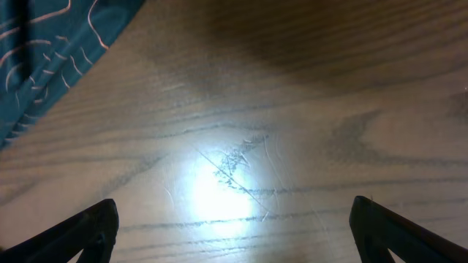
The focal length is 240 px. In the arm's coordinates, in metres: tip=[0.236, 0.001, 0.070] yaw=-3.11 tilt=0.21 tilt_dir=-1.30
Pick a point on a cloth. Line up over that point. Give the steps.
Cloth: pixel (59, 33)
Where the gripper would land: (238, 151)
Error right in the image ≈ -0.125 m
Error up in the image ≈ 0.085 m
Image right, in the arm's axes = (cos(yaw), sin(yaw)) = (cos(-3.11), sin(-3.11)) = (-1.000, -0.032)
Image up, in the arm's axes = (-sin(yaw), cos(yaw)) = (0.032, -1.000)
Move = error right · image right + error up · image up = -0.125 · (-1.000, -0.032) + 0.085 · (0.032, -1.000) = (0.128, -0.081) m
Target = tip + move = (0.236, 0.001) + (0.128, -0.081) = (0.364, -0.080) m
Length of the move = √(0.128² + (-0.081)²) = 0.151 m
Lined up to begin with (within 0.02 m)? 0.151 ≥ 0.02, so no
